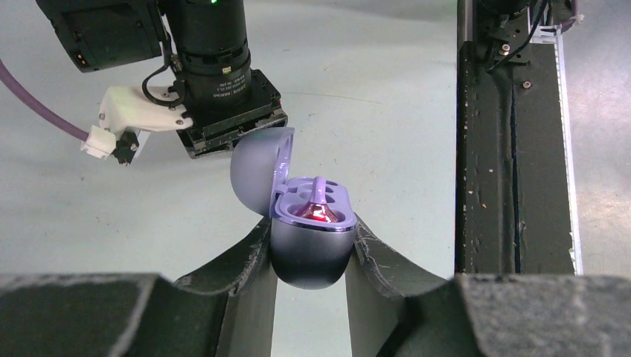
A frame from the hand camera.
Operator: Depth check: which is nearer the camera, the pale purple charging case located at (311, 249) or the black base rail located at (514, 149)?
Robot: The pale purple charging case
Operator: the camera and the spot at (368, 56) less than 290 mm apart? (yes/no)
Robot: No
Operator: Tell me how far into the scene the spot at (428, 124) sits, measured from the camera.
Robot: 405 mm
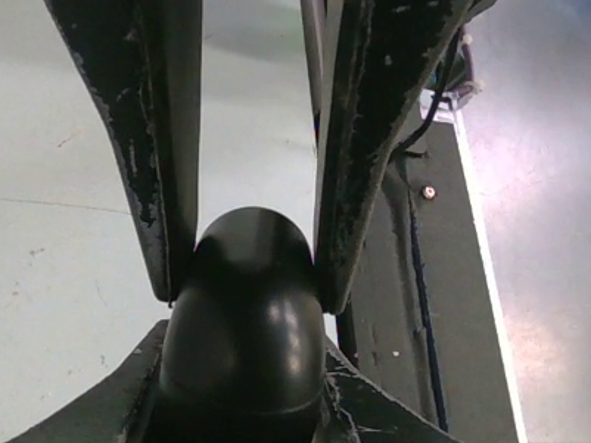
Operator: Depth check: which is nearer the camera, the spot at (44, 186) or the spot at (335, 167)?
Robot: The spot at (335, 167)
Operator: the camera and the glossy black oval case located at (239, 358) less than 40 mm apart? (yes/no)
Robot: No
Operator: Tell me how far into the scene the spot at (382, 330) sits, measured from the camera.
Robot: 413 mm
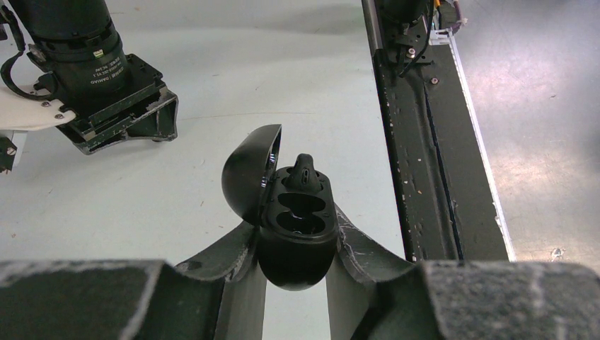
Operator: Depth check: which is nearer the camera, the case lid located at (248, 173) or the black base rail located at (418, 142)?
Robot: The case lid
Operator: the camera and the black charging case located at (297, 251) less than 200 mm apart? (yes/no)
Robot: Yes
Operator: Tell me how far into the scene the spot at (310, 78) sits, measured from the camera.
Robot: 444 mm
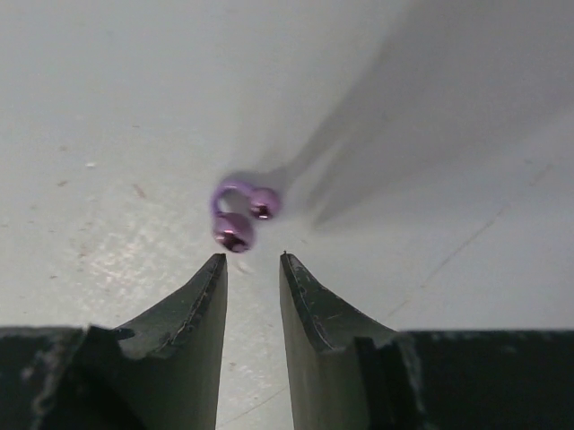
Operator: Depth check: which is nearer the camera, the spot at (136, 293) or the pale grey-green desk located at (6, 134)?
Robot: The pale grey-green desk located at (6, 134)
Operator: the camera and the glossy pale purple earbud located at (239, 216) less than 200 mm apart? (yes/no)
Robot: Yes
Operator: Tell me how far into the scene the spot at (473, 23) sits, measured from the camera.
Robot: 113 mm
